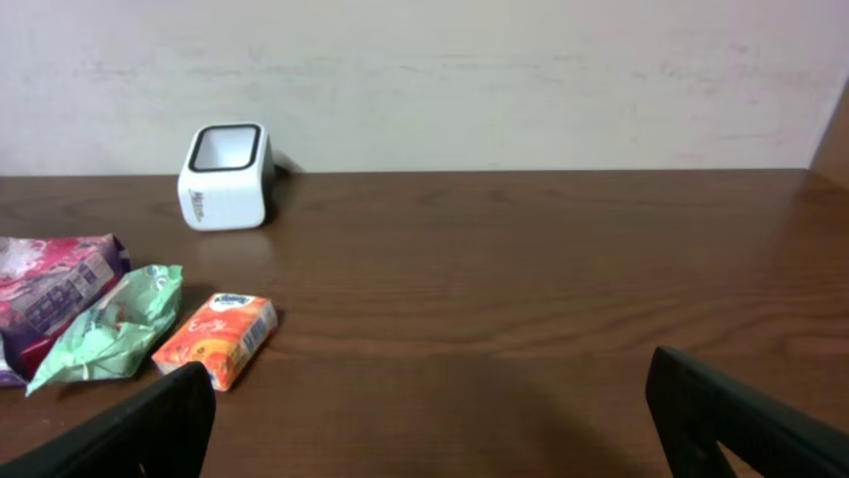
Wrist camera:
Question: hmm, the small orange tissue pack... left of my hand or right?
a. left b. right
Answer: a

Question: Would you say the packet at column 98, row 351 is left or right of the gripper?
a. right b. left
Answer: b

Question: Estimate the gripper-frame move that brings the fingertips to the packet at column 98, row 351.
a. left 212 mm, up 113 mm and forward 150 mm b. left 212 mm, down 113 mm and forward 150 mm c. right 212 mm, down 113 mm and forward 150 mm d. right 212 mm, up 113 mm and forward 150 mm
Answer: b

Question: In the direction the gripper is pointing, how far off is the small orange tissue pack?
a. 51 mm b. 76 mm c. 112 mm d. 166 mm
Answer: d

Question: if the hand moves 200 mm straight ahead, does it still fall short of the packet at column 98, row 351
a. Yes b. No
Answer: b

